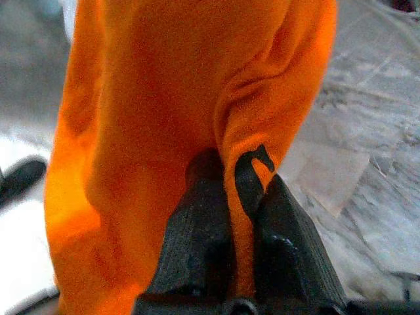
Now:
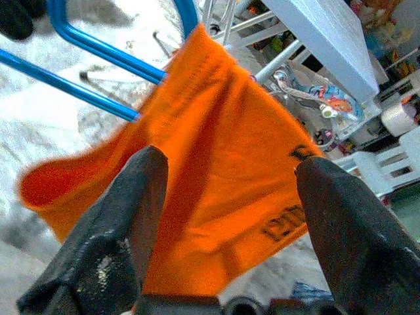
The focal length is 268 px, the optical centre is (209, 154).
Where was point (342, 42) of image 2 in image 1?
out of view
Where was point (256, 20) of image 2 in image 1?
out of view
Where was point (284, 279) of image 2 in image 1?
[397, 179]
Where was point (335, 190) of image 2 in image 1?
on the gripper
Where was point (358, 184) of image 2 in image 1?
on the gripper
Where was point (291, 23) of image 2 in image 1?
out of view
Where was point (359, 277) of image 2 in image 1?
on the gripper
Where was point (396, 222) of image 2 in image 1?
on the gripper
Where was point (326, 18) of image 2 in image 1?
out of view
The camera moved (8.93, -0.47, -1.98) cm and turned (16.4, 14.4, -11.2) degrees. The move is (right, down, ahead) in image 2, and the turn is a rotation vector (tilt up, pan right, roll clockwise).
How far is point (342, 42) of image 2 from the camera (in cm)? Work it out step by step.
Match in image 1: out of view, so can't triangulate
Estimated depth: about 65.6 cm
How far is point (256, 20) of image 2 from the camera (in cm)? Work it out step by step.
Match in image 1: out of view, so can't triangulate
Estimated depth: about 106.4 cm
